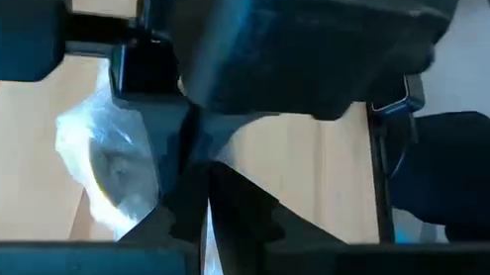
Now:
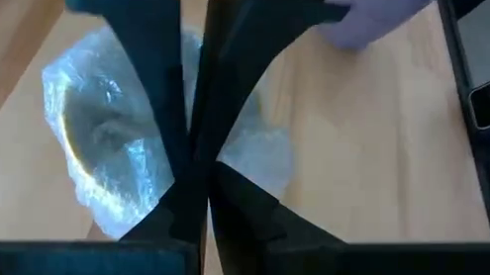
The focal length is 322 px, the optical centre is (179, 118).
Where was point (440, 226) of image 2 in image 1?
[341, 184]
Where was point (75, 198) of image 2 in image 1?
[66, 176]
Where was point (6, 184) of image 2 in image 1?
[4, 167]
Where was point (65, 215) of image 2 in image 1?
[59, 190]
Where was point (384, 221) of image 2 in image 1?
[303, 183]
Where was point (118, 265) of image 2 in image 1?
on the gripper
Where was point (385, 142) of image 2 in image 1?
[308, 122]
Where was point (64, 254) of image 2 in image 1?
on the gripper
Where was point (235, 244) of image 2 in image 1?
on the gripper
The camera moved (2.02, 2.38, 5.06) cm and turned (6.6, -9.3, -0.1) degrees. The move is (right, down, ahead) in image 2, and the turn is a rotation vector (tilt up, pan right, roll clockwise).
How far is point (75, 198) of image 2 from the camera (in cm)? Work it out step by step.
Same point in image 1: (66, 176)
Lens distortion: small
With the camera's turn undone = (66, 176) rotated by (-6.6, 9.3, 0.1) degrees = (120, 212)
Parallax in x = 120 - 75 = 45 px
Pixels from centre = 120 - 179 = -59 px
Depth = (focal length * move right - pixels from centre * move ahead) / parallax = (322 * 2.02 - (-59) * 5.06) / 45 = (650.44 - (-298.54)) / 45 = 948.98 / 45 = 21.1 cm
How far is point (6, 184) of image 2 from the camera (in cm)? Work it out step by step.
Same point in image 1: (4, 167)
Lens distortion: small
With the camera's turn undone = (4, 167) rotated by (-6.6, 9.3, 0.1) degrees = (63, 201)
Parallax in x = 63 - 6 = 57 px
Pixels from centre = 63 - 179 = -116 px
Depth = (focal length * move right - pixels from centre * move ahead) / parallax = (322 * 2.02 - (-116) * 5.06) / 57 = (650.44 - (-586.96)) / 57 = 1237.4 / 57 = 21.7 cm
